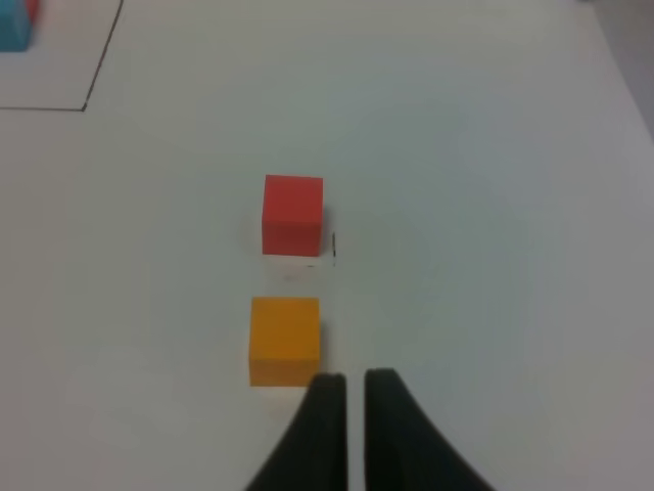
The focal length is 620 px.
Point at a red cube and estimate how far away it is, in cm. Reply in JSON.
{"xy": [291, 220], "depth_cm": 40.8}
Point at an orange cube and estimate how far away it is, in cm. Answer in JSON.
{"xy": [284, 324], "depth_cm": 36.0}
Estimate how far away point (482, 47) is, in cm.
61.1
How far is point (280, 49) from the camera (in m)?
0.586
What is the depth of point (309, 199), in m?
0.419
